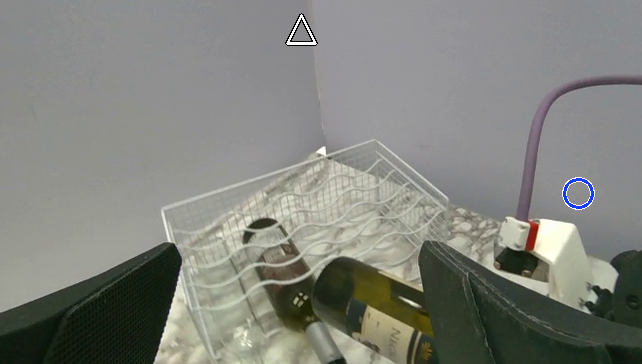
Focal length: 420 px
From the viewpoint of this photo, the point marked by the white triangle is 86cm away.
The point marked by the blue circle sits 67cm from the camera.
